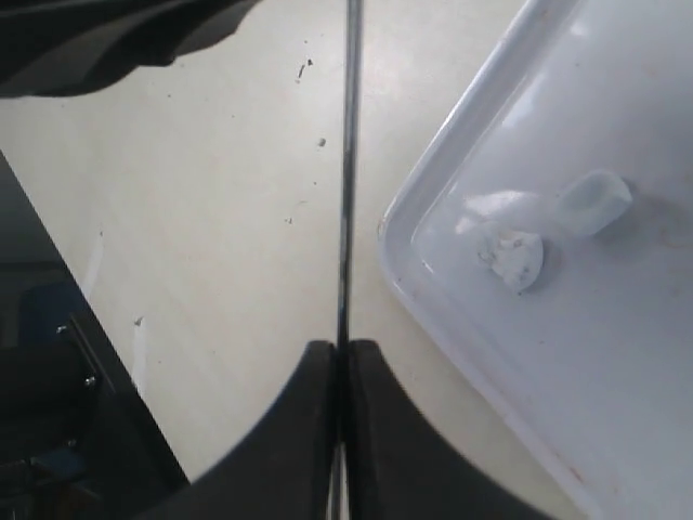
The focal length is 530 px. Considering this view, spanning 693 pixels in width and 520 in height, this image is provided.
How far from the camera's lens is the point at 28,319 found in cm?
144.9

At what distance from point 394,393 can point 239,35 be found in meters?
0.333

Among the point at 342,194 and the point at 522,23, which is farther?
the point at 342,194

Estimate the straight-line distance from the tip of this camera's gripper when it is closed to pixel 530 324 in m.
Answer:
0.131

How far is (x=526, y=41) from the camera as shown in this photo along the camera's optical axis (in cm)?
22.6

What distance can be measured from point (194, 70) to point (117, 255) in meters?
0.184

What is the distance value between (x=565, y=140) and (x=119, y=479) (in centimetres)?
43.7

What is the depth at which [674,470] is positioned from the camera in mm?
189

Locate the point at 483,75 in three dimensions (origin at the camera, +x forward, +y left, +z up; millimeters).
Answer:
(235, -61, 71)

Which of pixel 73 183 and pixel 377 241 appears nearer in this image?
pixel 377 241

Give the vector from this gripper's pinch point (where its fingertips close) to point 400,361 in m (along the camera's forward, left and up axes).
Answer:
(0.152, -0.029, -0.031)

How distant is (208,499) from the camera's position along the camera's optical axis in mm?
62

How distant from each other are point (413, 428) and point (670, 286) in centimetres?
15.3

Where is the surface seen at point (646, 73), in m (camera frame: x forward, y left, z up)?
(0.199, -0.111, 0.061)

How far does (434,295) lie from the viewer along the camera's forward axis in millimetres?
255

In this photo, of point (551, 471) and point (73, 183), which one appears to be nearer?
point (551, 471)

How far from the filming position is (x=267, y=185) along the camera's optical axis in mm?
346

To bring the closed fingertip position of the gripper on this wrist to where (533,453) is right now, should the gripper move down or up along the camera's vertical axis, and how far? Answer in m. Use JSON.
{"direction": "down", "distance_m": 0.056}

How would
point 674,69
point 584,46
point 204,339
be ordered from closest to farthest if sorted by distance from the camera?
point 674,69 < point 584,46 < point 204,339

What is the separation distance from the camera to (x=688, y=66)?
190 mm

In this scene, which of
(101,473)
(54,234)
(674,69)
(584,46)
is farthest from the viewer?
(54,234)

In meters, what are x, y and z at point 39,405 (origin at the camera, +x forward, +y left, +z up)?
(0.436, 0.247, -0.136)

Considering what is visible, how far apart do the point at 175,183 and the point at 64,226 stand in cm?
22.0

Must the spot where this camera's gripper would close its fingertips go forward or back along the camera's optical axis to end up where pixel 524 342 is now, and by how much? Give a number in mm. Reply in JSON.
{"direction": "forward", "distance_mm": 107}

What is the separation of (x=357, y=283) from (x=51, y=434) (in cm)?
33.5

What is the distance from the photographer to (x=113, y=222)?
1.609 ft

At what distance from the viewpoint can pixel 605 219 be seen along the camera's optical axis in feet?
0.645
